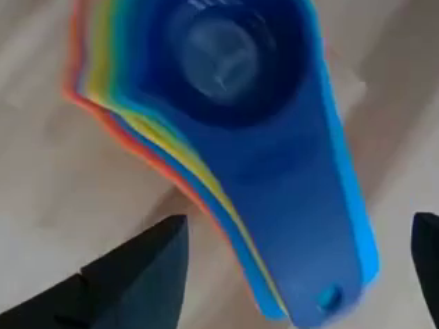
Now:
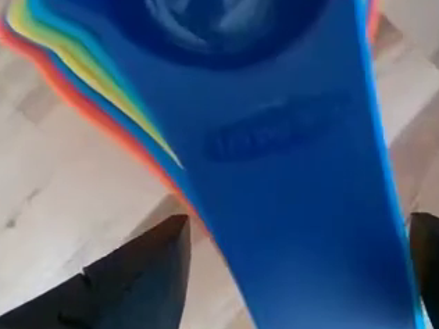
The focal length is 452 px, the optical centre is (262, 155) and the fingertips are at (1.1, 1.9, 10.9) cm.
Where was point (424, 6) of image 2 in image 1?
[351, 31]
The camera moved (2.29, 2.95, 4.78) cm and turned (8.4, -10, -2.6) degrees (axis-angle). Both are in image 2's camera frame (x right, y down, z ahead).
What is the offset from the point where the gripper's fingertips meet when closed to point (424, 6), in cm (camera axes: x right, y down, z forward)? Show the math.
Same point in image 1: (351, 31)
Lens distortion: small
With the camera's turn undone = (351, 31) rotated by (-8.4, 10, 2.6) degrees = (437, 102)
Disparity in y = 102 − 6 = 96 px
Pixels from centre = 102 − 155 = -53 px
Depth = (focal length × move down − pixels from centre × move ahead) ÷ disparity = (452 × 2.95 − (-53) × 4.78) ÷ 96 = (1333.4 − (-253.34)) ÷ 96 = 1586.74 ÷ 96 = 16.5 cm
Right of the camera = (x − centre x) × depth ÷ focal length = (424 − 262) × 16.5 ÷ 452 = 5.9 cm
Down from the camera = (y − centre y) × depth ÷ focal length = (6 − 155) × 16.5 ÷ 452 = -5.4 cm
Offset = (right, down, depth) − fingertips = (5.9, -5.4, 16.5) − (1.1, 1.9, 10.9) = (4.8, -7.3, 5.6) cm
Is that point where the fingertips would close? no
